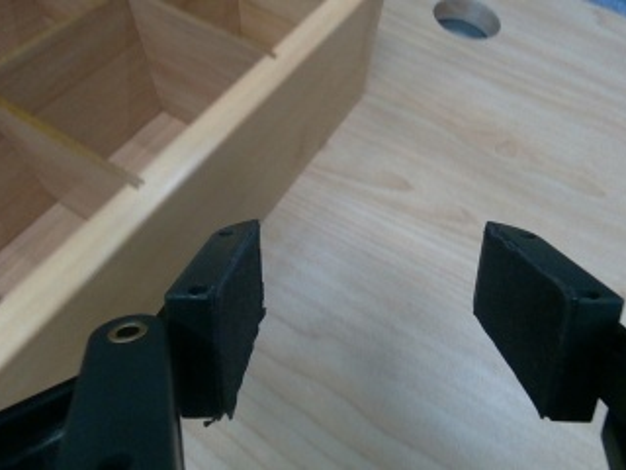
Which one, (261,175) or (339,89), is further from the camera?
(339,89)

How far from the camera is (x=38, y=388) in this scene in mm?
113

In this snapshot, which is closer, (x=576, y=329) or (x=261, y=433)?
(x=576, y=329)

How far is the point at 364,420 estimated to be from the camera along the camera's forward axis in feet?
0.541

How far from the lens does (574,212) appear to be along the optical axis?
0.729 ft

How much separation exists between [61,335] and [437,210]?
0.171m

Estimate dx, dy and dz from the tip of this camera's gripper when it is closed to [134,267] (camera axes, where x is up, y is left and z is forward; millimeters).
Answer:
(-3, 65, 14)

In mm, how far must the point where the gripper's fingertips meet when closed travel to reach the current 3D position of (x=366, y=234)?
96

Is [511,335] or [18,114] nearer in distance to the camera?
[511,335]

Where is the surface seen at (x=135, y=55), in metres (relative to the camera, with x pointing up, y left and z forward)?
(0.079, 0.078, 0.190)

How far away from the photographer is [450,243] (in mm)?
207

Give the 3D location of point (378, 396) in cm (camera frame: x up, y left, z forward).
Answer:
(-6.5, -2.6, 16.9)

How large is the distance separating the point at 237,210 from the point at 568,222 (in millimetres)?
172

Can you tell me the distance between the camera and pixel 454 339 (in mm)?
183

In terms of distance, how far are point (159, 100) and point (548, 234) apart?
21.1 centimetres

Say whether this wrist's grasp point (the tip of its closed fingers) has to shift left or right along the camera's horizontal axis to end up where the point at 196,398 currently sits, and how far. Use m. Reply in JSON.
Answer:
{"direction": "left", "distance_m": 0.033}

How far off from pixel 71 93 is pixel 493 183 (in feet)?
0.671

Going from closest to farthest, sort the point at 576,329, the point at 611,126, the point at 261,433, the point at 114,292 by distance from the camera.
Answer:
the point at 576,329 → the point at 114,292 → the point at 261,433 → the point at 611,126

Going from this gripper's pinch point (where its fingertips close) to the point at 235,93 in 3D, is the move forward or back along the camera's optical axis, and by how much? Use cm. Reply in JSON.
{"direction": "forward", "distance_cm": 3.2}

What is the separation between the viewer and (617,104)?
26.7 centimetres

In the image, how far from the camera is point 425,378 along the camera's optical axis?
6.86 inches

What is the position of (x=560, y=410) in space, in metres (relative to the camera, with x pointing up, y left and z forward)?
(-0.030, -0.043, 0.072)

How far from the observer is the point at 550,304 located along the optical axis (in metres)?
0.072

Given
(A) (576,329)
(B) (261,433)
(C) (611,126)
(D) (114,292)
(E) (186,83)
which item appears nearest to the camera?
(A) (576,329)

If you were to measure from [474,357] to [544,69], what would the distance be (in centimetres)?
21.1

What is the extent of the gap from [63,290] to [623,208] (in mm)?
262

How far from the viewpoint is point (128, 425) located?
0.165 feet
